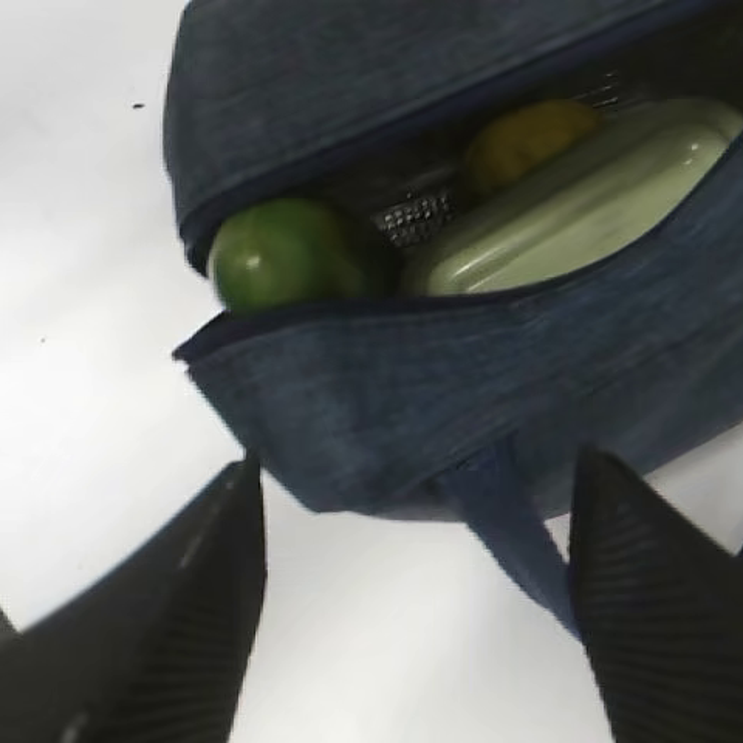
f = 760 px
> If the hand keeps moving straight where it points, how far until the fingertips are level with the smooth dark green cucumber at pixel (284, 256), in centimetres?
About 8.1 cm.
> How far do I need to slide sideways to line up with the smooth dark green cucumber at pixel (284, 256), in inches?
1.2 in left.
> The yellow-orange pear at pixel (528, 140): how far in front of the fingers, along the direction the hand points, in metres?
About 0.227 m.
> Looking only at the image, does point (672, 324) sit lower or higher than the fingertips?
Higher.
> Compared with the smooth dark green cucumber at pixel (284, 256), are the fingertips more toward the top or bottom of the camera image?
Bottom.
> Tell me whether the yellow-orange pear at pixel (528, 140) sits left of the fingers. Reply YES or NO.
NO.
